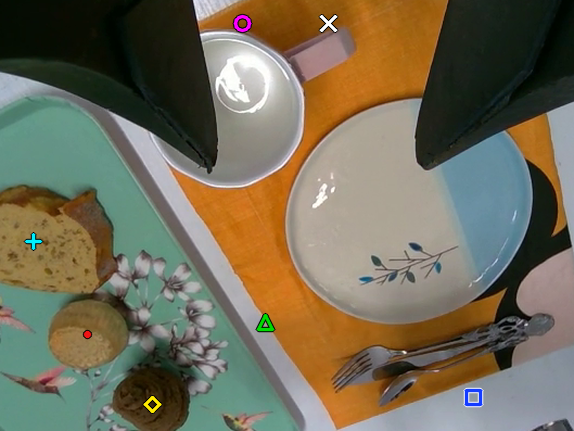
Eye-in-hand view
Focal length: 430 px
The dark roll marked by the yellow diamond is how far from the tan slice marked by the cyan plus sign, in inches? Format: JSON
{"result_in": 6.7}
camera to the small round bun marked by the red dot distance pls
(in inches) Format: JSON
{"result_in": 14.6}
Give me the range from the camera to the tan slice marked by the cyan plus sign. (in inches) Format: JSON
{"result_in": 13.6}
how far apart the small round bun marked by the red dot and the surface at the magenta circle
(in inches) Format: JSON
{"result_in": 11.2}
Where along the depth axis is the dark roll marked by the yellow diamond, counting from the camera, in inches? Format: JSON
{"result_in": 14.8}
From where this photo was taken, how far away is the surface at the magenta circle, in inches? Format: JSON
{"result_in": 11.7}
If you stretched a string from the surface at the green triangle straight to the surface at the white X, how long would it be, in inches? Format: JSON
{"result_in": 10.8}
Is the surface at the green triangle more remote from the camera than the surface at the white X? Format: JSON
{"result": true}
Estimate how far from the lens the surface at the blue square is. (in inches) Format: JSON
{"result_in": 18.4}
